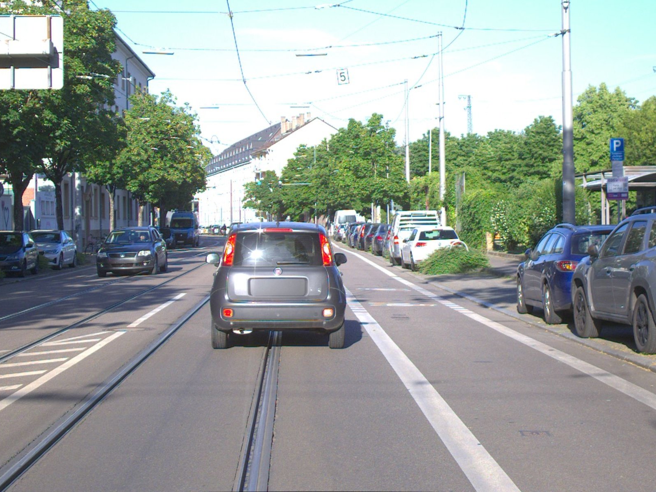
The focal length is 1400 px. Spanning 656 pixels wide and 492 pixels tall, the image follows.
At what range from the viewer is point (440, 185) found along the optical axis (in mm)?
78093

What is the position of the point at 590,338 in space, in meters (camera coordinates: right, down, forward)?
(3.41, 1.20, 18.33)

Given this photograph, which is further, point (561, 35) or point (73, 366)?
point (561, 35)

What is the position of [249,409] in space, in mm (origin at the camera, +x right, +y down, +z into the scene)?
(-645, 1336, 11539)

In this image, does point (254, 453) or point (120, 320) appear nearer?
point (254, 453)

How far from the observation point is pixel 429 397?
12321 millimetres

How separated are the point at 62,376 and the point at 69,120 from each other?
36389 millimetres

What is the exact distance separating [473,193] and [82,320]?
40.5m

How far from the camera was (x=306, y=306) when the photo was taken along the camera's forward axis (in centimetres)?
1587

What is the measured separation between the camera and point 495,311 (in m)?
24.9

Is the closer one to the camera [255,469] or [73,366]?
[255,469]

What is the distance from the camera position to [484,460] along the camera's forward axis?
9143mm

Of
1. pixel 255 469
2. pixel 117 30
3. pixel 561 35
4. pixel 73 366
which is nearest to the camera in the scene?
pixel 255 469

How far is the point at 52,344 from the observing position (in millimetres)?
17762

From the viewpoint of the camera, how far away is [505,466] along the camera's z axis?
29.4 ft

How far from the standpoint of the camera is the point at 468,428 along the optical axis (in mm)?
10520

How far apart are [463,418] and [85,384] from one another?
411 cm

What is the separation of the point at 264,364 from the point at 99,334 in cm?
500

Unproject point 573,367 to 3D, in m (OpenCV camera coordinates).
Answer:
(2.61, 1.28, 14.95)

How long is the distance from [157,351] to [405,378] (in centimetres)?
387

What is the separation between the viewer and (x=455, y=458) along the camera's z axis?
30.0ft

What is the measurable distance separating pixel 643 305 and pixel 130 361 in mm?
5793

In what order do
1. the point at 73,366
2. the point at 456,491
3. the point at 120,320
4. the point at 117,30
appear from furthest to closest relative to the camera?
the point at 117,30
the point at 120,320
the point at 73,366
the point at 456,491
